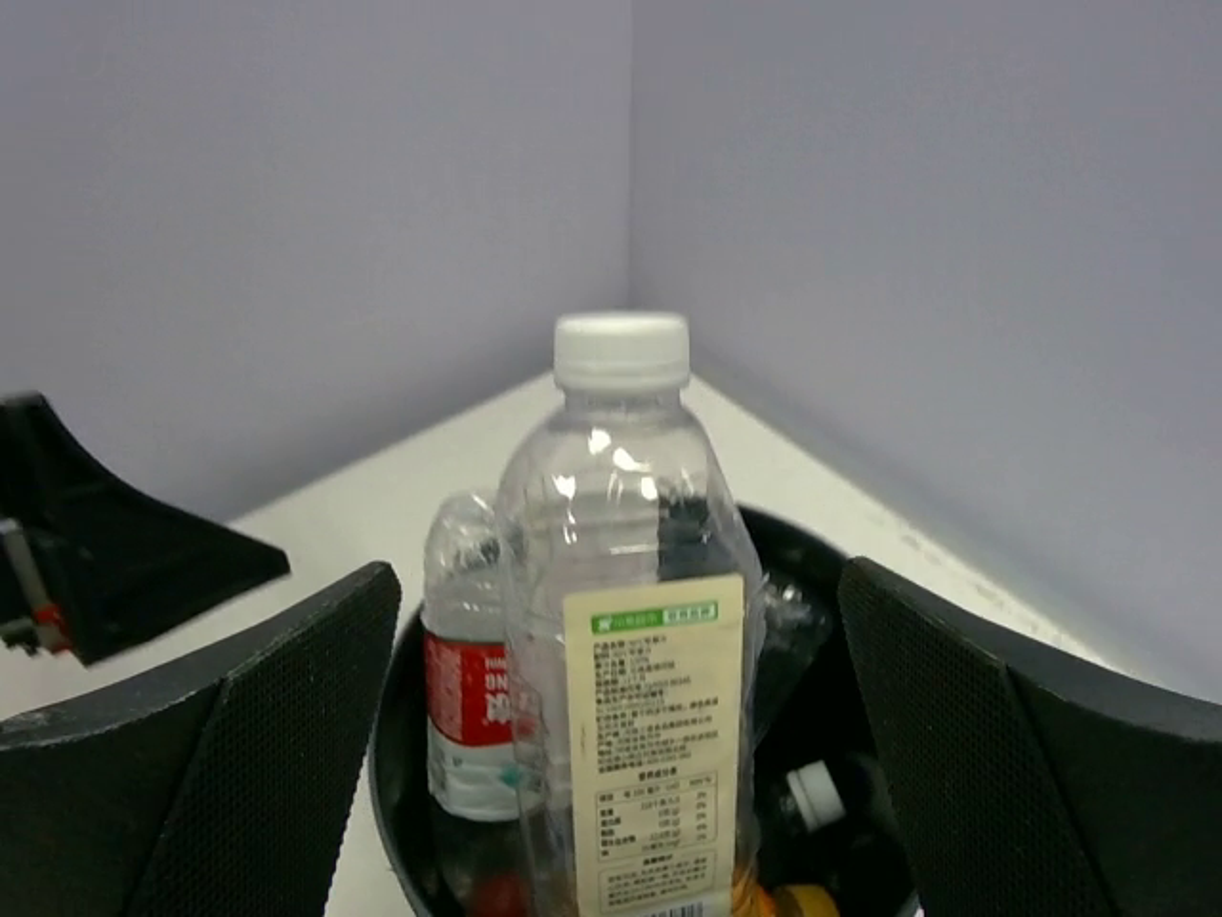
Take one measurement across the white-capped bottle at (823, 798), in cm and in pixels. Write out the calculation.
True span ≈ 3.3 cm
Edges: (819, 761), (826, 827)
Span in the image = √((826 - 819)² + (827 - 761)²) = 66 px
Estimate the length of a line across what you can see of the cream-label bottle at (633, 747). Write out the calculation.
True span ≈ 5.1 cm
Edges: (571, 749), (739, 744)
Span in the image = √((739 - 571)² + (749 - 744)²) = 168 px
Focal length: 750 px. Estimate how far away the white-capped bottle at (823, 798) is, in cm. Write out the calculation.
Distance = focal length · true span / span in the image = 750 · 3.3 / 66 = 37.5 cm
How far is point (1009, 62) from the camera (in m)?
0.49
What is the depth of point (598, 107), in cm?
77.5
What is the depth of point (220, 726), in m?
0.08
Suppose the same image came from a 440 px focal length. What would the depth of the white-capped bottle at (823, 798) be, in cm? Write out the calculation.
Distance = focal length · true span / span in the image = 440 · 3.3 / 66 = 22.0 cm
